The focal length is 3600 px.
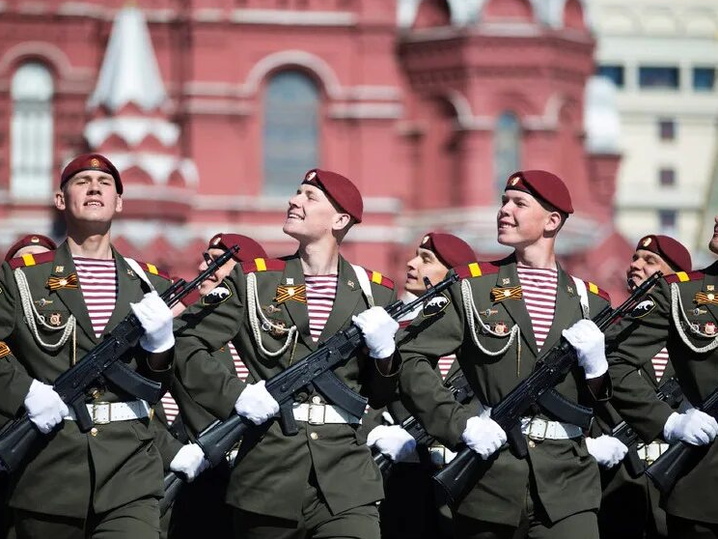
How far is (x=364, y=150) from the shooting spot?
66.1 meters

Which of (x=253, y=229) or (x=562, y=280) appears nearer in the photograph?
(x=562, y=280)

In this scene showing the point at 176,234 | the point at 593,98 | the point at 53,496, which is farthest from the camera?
the point at 593,98

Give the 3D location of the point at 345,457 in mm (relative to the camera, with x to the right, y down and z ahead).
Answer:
(-58, 830, 15908)

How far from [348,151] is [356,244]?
6.27 feet

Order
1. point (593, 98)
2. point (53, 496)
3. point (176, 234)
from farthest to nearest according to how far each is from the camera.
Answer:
point (593, 98)
point (176, 234)
point (53, 496)

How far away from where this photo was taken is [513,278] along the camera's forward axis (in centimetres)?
1667

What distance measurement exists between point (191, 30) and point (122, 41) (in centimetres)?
248

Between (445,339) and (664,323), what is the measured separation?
4.08 feet

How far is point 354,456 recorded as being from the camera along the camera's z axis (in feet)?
52.4

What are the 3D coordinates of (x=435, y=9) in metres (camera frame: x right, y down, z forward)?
(1.48, -5.02, 69.36)

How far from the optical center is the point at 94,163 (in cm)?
1633

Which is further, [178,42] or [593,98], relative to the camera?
[593,98]

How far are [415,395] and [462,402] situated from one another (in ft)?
11.6

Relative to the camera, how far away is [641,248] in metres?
23.0

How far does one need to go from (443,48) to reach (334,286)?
51.8m

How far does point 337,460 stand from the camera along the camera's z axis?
624 inches

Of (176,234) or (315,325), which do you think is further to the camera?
(176,234)

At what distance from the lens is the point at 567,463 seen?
15942mm

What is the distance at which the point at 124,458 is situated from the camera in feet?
50.5

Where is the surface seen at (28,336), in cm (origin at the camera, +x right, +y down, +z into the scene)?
(-145, 29, 1578)

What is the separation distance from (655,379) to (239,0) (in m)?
45.7

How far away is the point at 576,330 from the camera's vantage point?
15973 millimetres
